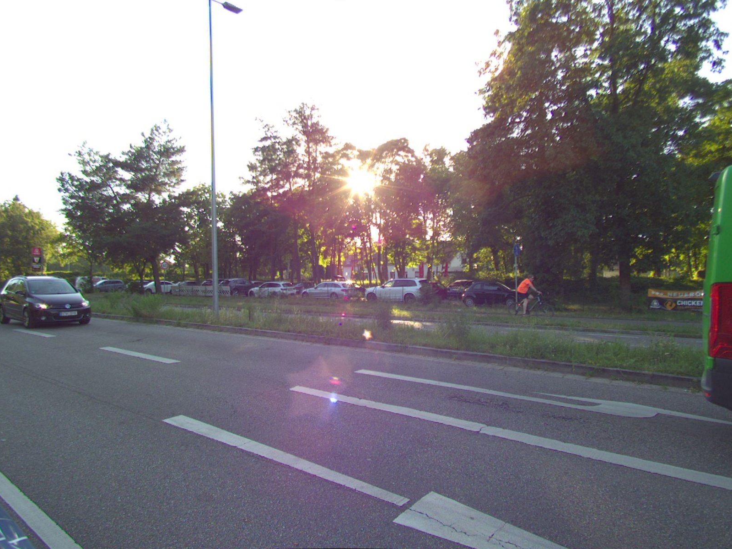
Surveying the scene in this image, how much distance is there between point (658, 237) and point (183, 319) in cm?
2139

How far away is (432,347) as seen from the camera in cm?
858

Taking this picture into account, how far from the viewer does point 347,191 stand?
1793 inches

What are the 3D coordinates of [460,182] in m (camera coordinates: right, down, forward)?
(8.51, -8.10, 41.71)

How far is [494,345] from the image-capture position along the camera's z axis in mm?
8375

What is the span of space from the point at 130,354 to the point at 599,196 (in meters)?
22.8

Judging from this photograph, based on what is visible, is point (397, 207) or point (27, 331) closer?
point (27, 331)

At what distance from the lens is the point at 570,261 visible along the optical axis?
76.8ft

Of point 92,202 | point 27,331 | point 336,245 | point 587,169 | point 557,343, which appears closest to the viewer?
point 557,343

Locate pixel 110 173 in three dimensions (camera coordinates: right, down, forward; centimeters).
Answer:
(-2129, -819, 3691)

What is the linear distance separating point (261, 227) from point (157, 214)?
49.7 feet

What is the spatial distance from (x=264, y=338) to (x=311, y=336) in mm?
1359

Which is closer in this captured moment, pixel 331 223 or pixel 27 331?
pixel 27 331

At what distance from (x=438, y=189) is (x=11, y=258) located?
201 feet

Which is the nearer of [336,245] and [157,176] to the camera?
[157,176]

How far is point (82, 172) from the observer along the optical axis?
125 ft

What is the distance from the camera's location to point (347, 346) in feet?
31.6

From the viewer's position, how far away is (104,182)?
38.9 metres

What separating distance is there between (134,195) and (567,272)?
3392 cm

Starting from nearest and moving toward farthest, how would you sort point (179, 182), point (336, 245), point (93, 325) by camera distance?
1. point (93, 325)
2. point (179, 182)
3. point (336, 245)

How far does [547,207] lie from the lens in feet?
71.7

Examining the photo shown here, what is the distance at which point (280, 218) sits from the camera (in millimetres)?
47057

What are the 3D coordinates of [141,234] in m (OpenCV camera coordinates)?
(-17.66, -3.09, 34.92)
